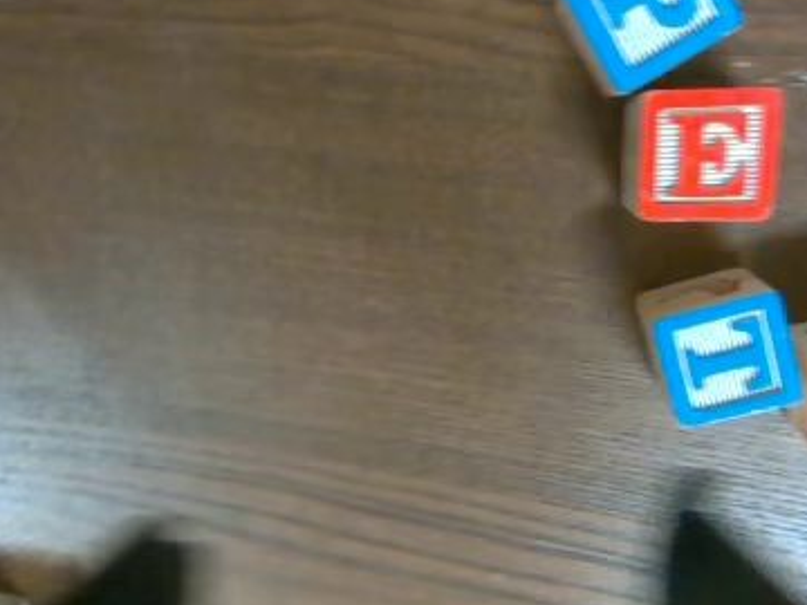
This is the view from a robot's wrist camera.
Question: Which side of the image is free of the block at (648, 7), right or left?
Answer: Left.

Question: Where, right or left, would the red-faced cube at (702, 131) be in a left-right mirrored copy of the picture?
Answer: Left.

Question: If the camera rolled a half turn around its lens axis, which side of the image would the block at (648, 7) be on, right or left?
Answer: Left.

